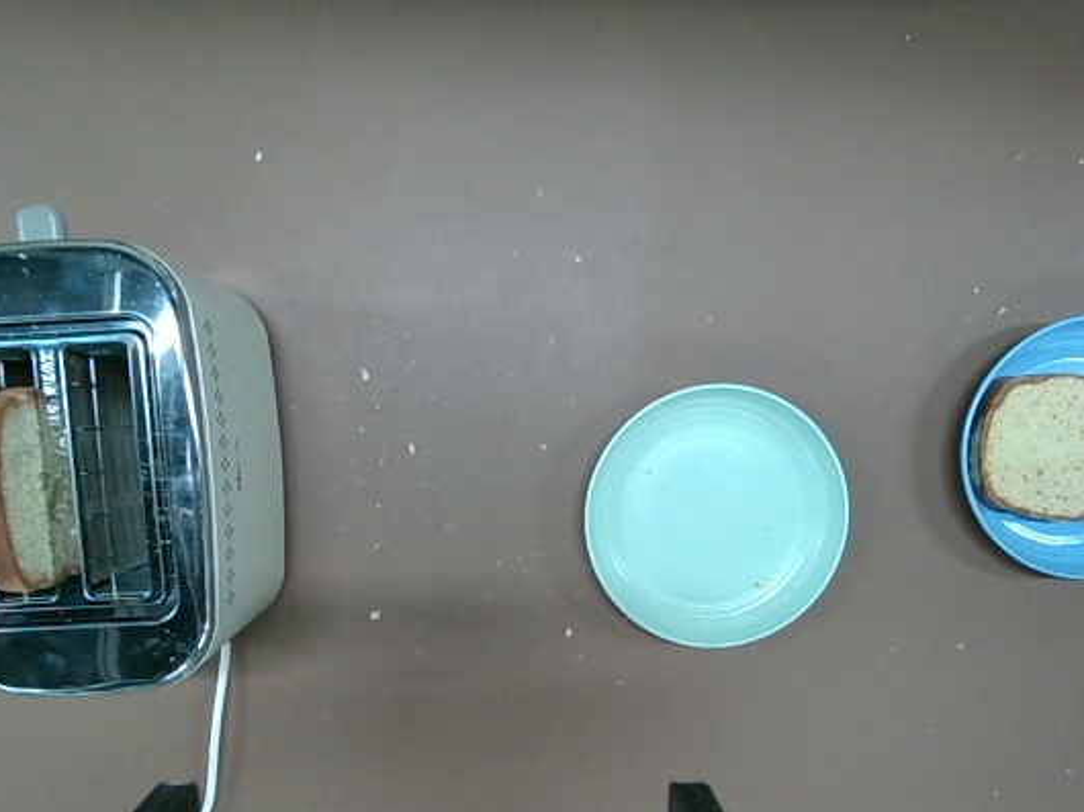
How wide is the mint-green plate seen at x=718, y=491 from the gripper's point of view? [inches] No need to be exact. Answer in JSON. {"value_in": 8}
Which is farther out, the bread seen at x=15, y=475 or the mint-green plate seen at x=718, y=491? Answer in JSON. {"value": "mint-green plate"}
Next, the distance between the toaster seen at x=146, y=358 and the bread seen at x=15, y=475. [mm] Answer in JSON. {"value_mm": 87}
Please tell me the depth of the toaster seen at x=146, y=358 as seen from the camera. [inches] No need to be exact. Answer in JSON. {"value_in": 16}
